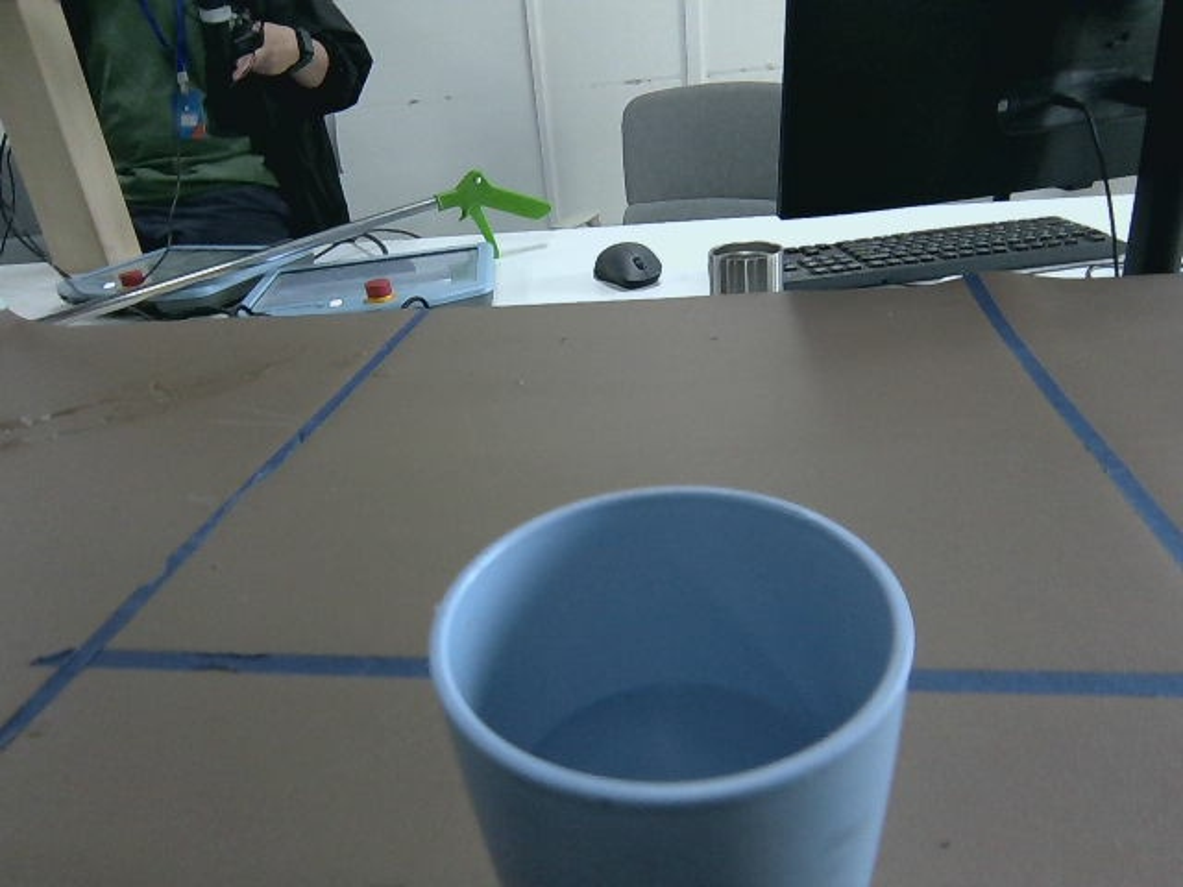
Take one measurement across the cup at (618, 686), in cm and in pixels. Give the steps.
Physical size ~ 7.1 cm
Endpoints: (435, 686), (904, 686)
Size in the image = 904 - 435 = 469 px
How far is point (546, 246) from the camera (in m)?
1.223
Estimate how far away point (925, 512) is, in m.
0.350
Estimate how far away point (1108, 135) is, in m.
0.680
